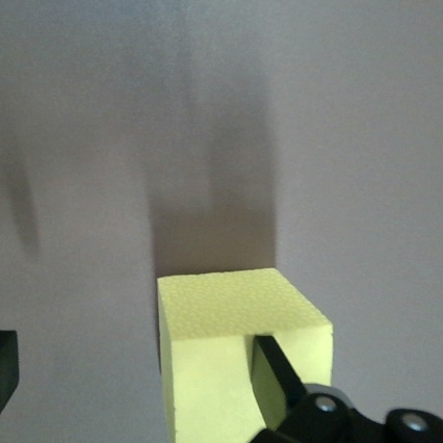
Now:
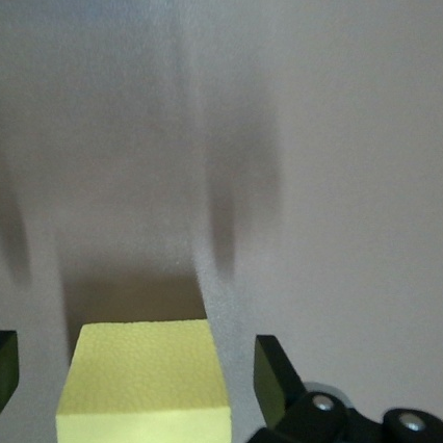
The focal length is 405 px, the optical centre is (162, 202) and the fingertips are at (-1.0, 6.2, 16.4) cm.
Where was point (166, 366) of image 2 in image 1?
[256, 301]
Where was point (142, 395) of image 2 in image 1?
[246, 323]
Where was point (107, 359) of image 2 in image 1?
[196, 300]
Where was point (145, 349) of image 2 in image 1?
[228, 292]
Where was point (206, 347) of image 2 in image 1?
[285, 286]
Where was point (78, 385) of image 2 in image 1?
[181, 319]
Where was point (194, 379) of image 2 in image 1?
[287, 308]
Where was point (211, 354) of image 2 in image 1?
[293, 290]
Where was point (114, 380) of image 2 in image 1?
[213, 313]
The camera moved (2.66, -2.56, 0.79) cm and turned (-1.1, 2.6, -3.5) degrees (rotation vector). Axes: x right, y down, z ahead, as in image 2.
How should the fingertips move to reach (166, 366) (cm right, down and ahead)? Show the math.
Same point in image 1: (256, 301)
Lens distortion: small
Without the rotation = (256, 301) rotated by (1.1, -2.6, 3.5) degrees = (231, 297)
Parallax in y = 297 - 366 = -69 px
Pixels from centre = 297 - 202 = 95 px
Depth = (focal length * move down - pixels from centre * move ahead) / parallax = (405 * (-2.56) - 95 * 0.79) / (-69) = (-1036.8 - 75.05) / (-69) = -1111.85 / (-69) = 16.1 cm
Right of the camera = (x - centre x) * depth / focal length = (166 - 162) * 16.1 / 405 = 0.2 cm
Down from the camera = (y - centre y) * depth / focal length = (366 - 202) * 16.1 / 405 = 6.5 cm
From the fingertips = (right, down, depth) - fingertips = (0.2, 6.5, 16.1) - (-1.0, 6.2, 16.4) = (1.2, 0.3, -0.3) cm
Between the fingers? yes
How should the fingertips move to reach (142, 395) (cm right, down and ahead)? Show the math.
Same point in image 1: (246, 323)
Lens distortion: small
Without the rotation = (246, 323) rotated by (1.1, -2.6, 3.5) degrees = (219, 318)
Parallax in x = 219 - 142 = 77 px
Pixels from centre = 219 - 162 = 57 px
Depth = (focal length * move right - pixels from centre * move ahead) / parallax = (405 * 2.66 - 57 * 0.79) / 77 = (1077.3 - 45.03) / 77 = 1032.27 / 77 = 13.4 cm
Right of the camera = (x - centre x) * depth / focal length = (142 - 162) * 13.4 / 405 = -0.7 cm
Down from the camera = (y - centre y) * depth / focal length = (395 - 202) * 13.4 / 405 = 6.4 cm
From the fingertips = (right, down, depth) - fingertips = (-0.7, 6.4, 13.4) - (-1.0, 6.2, 16.4) = (0.3, 0.2, -3.0) cm
Between the fingers? maybe
